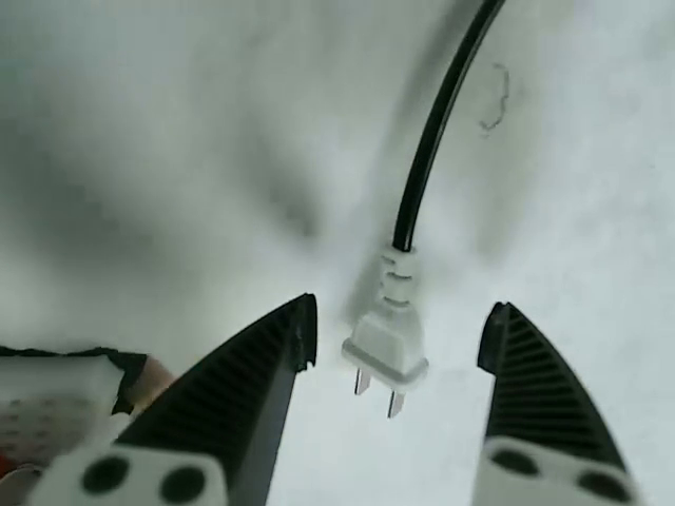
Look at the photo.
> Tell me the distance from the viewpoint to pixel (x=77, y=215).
13.3 cm
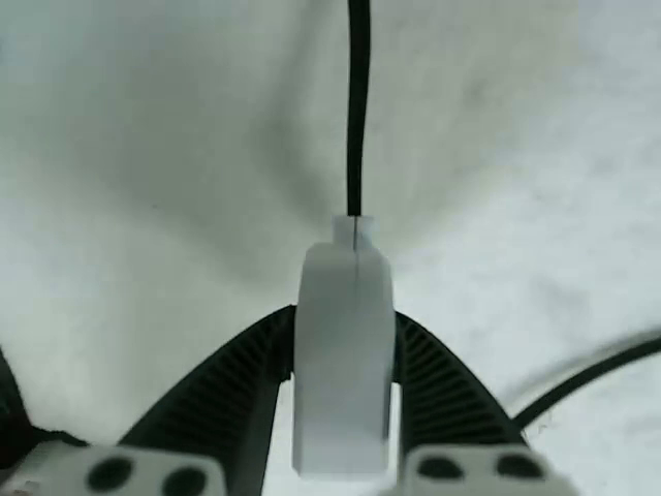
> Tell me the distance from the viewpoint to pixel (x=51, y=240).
14.9 cm
